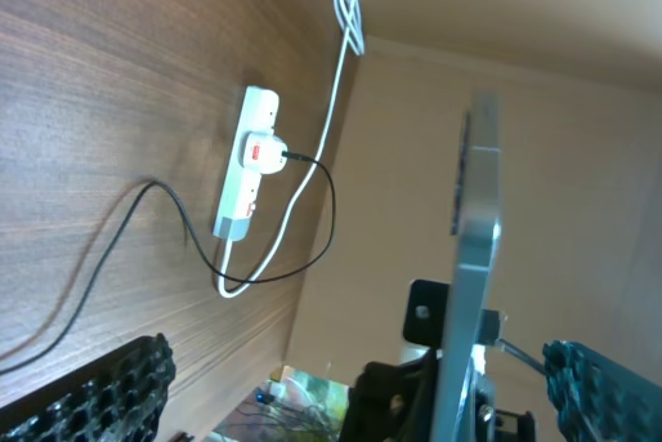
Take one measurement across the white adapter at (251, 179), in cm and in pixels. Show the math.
Physical size ≈ 20.6 cm
Opposite edges: (238, 240), (272, 91)
Size in the image = √((272 - 238)² + (240 - 91)²) = 153 px
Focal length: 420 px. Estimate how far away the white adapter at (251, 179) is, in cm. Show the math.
Depth = focal length × physical size / size in the image = 420 × 20.6 / 153 = 56.5 cm
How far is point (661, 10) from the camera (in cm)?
54.4
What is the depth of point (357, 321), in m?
0.948
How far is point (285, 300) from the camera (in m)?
0.892
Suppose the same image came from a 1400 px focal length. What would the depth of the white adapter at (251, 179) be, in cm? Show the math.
Depth = focal length × physical size / size in the image = 1400 × 20.6 / 153 = 188.5 cm
